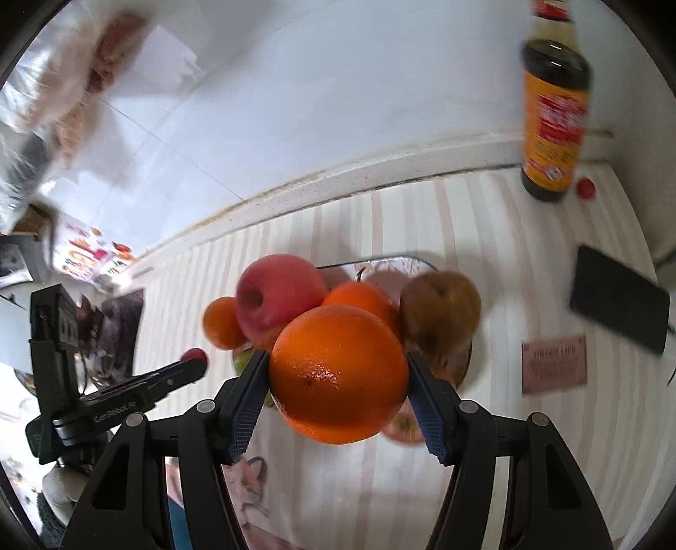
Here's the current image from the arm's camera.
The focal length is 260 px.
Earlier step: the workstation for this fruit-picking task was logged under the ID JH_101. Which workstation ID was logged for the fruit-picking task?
The logged workstation ID was JH_101.
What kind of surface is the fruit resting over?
A pale striped tabletop or tablecloth
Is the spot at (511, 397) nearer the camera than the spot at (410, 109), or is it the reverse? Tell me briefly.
The spot at (511, 397) sits closer.
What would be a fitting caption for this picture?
A black gripper holds an orange above a group of fruit, with a dark bottle standing near the wall.
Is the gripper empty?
No, it is holding something between its fingers.
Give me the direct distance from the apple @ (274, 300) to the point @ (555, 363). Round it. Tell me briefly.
It's about 26cm.
